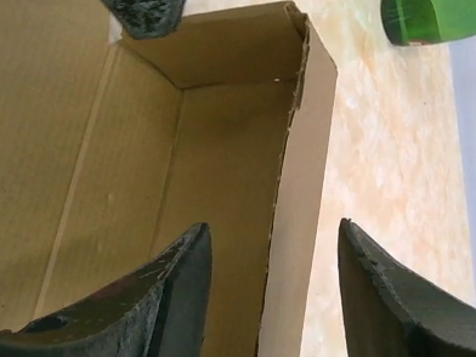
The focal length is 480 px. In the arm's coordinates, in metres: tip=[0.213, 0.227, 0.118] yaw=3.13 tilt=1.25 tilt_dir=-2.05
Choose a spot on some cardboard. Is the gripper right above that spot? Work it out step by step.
Cardboard: pixel (64, 151)
Where the gripper would land: (85, 231)
Error right in the picture ~ -0.012 m
Error up in the picture ~ 0.034 m
Picture right, in the arm's axes = (cos(yaw), sin(yaw)) = (cos(3.13), sin(3.13)) = (-1.000, 0.012)
Picture up, in the arm's axes = (-sin(yaw), cos(yaw)) = (-0.012, -1.000)
Move = error right * picture right + error up * picture up = -0.012 * (-1.000, 0.012) + 0.034 * (-0.012, -1.000) = (0.012, -0.034) m
Target = tip + move = (0.213, 0.227) + (0.012, -0.034) = (0.225, 0.193) m
Distance to move = sqrt(0.012**2 + (-0.034)**2) = 0.036 m
Lined up (within 0.02 m)? 0.036 >= 0.02, so no
